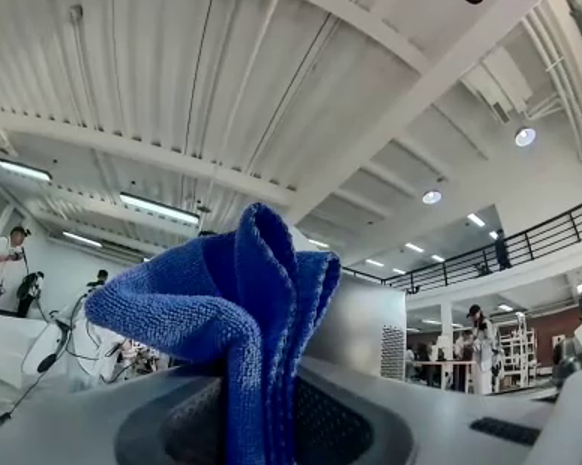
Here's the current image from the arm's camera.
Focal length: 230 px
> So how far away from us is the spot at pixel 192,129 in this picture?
~210.3 centimeters
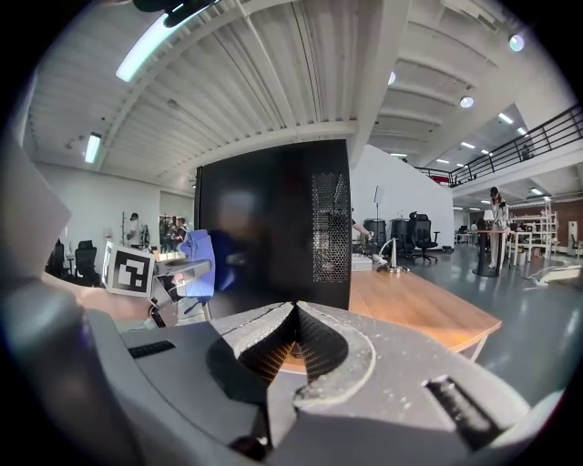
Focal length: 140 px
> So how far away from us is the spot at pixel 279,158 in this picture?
~26.1 centimeters
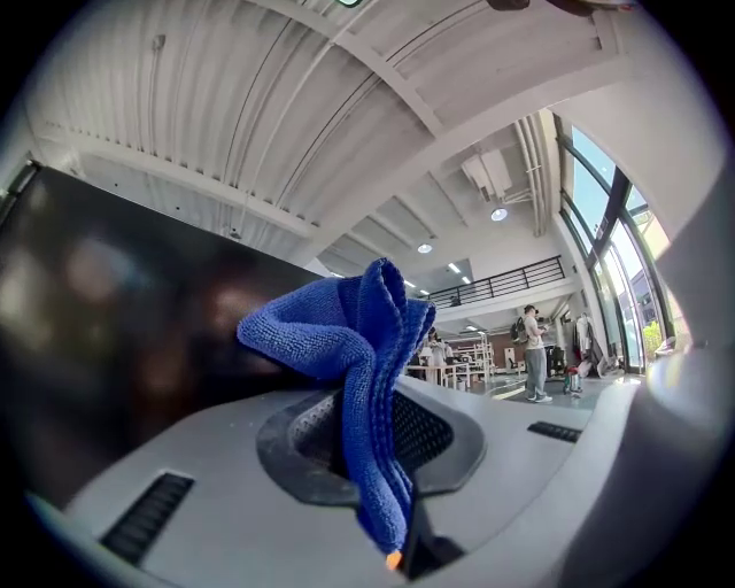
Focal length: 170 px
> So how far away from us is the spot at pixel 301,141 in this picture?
~129.7 centimeters
